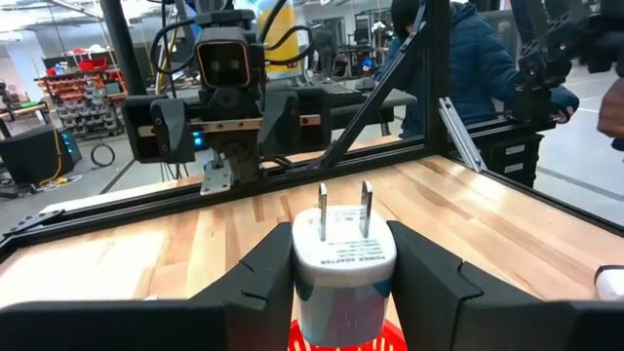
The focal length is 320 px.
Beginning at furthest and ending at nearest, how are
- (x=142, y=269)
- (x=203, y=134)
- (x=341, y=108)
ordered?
(x=341, y=108)
(x=142, y=269)
(x=203, y=134)

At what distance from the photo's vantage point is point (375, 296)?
8.1 cm

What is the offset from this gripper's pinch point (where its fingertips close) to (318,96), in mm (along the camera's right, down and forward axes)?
(-7, -95, 183)

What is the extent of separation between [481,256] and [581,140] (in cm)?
313.2

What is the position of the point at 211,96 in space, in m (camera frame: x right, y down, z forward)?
(-0.098, -0.078, 0.297)

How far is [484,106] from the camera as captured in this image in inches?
47.78

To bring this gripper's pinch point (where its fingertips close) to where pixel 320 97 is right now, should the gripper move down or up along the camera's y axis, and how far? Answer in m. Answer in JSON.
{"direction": "up", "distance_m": 0.094}

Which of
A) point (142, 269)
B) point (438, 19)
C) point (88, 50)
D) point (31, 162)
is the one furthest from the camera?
point (88, 50)

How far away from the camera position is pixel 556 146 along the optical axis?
2604mm

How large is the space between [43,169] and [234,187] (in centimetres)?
394.0

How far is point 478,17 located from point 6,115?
4.998 meters

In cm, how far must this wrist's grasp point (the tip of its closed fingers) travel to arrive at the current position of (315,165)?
45.6

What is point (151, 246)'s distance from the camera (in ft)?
1.409

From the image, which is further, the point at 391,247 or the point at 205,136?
the point at 205,136

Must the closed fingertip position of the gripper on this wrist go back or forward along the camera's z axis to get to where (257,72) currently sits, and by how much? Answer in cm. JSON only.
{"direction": "forward", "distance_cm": 19.0}

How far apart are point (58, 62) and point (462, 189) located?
17.457ft

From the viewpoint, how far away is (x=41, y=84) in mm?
4022

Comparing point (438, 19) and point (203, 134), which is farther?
point (438, 19)

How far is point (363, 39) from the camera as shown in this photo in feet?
13.498

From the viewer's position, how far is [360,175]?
560 millimetres

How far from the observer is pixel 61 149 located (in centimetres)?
358.8

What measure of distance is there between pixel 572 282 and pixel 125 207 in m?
0.611

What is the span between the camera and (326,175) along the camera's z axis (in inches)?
22.09

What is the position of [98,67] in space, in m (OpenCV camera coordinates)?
(-2.999, -1.537, 4.338)

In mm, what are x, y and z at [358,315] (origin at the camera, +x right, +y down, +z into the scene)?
(11, 35, 81)

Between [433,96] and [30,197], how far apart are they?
13.294 ft

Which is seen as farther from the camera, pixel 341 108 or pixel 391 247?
pixel 341 108
